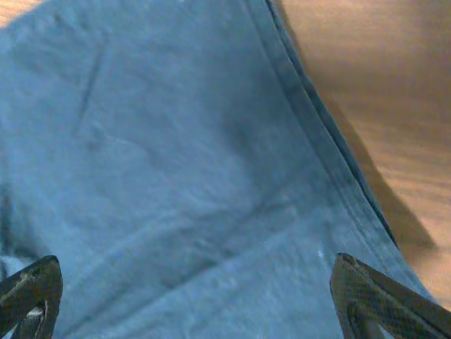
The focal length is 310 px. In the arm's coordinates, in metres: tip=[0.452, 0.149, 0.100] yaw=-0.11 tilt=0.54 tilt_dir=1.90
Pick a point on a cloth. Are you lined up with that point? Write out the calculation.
Cloth: pixel (122, 144)
Going straight down, the gripper lands at: (234, 230)
Error right in the image ≈ -0.082 m
Error up in the image ≈ 0.058 m
Image right, in the arm's axes = (cos(yaw), sin(yaw)) = (cos(-0.11), sin(-0.11)) = (0.994, -0.110)
Image up, in the arm's axes = (-sin(yaw), cos(yaw)) = (0.110, 0.994)
Move = error right × image right + error up × image up = -0.082 × (0.994, -0.110) + 0.058 × (0.110, 0.994) = (-0.075, 0.067) m
Target = tip + move = (0.452, 0.149) + (-0.075, 0.067) = (0.377, 0.216) m
Distance to move = √((-0.075)² + 0.067²) = 0.101 m
Lined up (within 0.02 m)? 0.101 ≥ 0.02, so no
